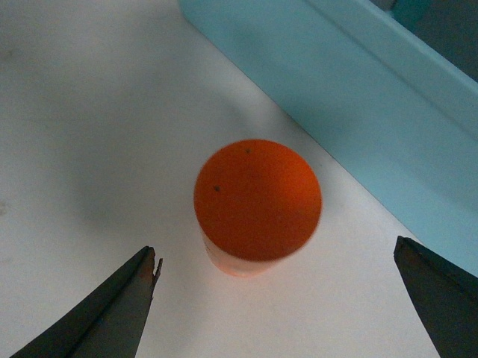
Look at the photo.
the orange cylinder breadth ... 1.8 inches
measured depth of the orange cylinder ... 4.1 inches
